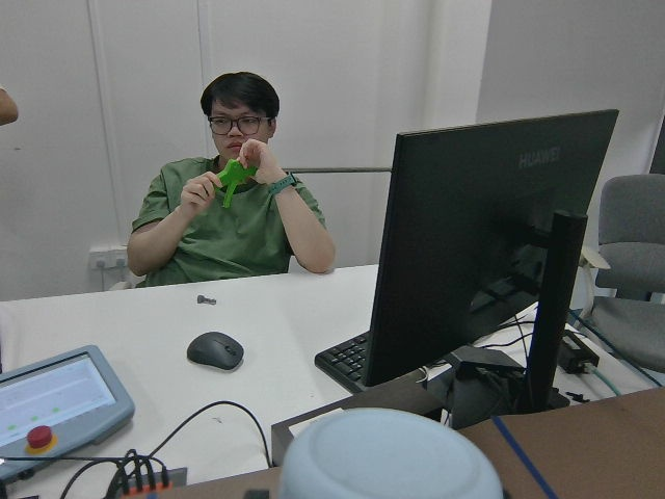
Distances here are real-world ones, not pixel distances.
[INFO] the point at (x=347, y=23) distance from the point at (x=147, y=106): 1.0 m
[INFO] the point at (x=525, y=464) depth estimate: 0.5 m
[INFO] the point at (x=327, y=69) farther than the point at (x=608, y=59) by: 0.4 m
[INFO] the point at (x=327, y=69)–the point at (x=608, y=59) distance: 1.2 m
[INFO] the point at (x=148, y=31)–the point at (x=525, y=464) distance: 2.1 m
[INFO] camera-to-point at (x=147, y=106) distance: 2.1 m
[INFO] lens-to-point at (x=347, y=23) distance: 2.2 m
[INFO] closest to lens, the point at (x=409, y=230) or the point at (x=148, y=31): the point at (x=409, y=230)
